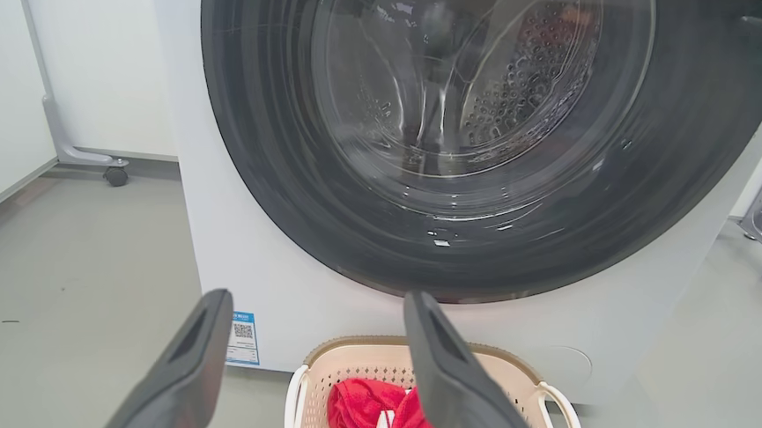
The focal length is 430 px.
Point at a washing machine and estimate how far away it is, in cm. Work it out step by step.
Location: (472, 93)
Endpoints: (180, 163), (754, 163)
Span in the image = 754 − 180 = 574 px
Physical span ≈ 56.4 cm
Distance = focal length × physical span / span in the image = 430 × 56.4 / 574 = 42.3 cm
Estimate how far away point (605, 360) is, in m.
0.546
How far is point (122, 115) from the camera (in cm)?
108.9
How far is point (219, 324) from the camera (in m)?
0.089
